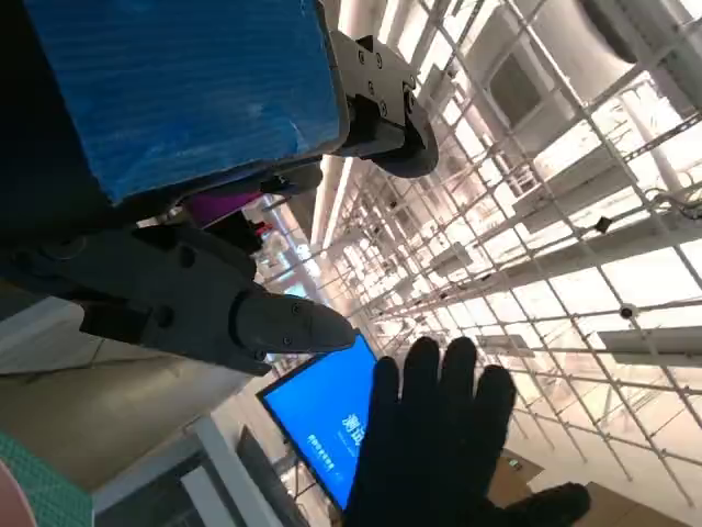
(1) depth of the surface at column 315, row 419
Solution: 45.4 inches
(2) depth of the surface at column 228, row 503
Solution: 39.4 inches
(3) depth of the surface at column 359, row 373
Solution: 46.8 inches
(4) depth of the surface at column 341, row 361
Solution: 46.0 inches
